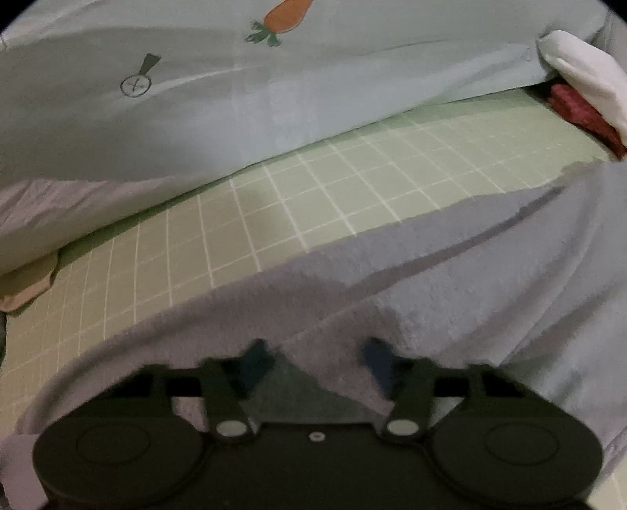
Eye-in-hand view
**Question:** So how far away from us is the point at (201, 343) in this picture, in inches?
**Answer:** 6.4

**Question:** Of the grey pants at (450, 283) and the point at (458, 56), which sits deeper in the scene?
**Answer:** point at (458, 56)

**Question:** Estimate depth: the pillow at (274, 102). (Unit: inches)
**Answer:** 9.5

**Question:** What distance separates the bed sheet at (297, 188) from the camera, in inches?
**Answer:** 10.3

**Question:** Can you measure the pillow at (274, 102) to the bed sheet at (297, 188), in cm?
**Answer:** 8.9

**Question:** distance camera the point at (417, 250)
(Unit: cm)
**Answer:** 19.4

